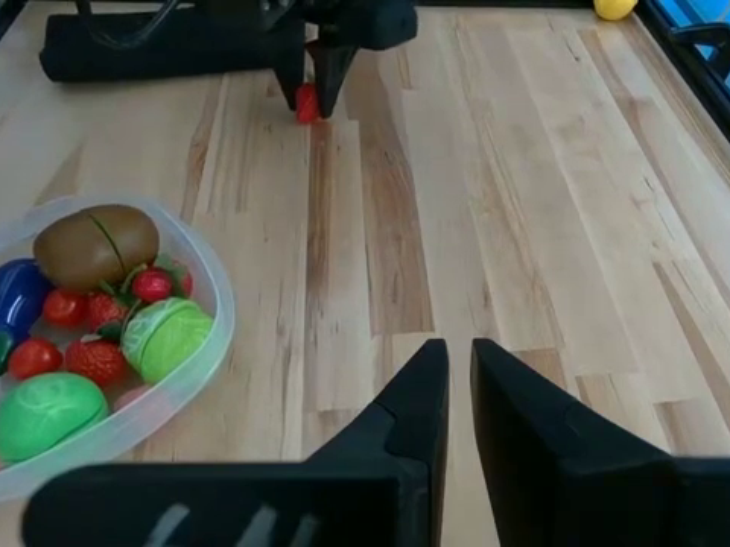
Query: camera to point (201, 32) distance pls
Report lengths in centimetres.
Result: Around 52.4 centimetres.
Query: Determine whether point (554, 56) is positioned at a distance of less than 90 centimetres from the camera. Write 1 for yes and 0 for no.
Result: 1
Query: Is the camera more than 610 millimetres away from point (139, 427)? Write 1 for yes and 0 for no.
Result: 0
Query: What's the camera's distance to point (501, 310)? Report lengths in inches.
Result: That's 13.5 inches.
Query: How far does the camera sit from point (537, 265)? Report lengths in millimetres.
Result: It's roughly 365 millimetres from the lens.
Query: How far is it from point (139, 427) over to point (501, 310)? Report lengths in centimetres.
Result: Somewhere around 23.2 centimetres.
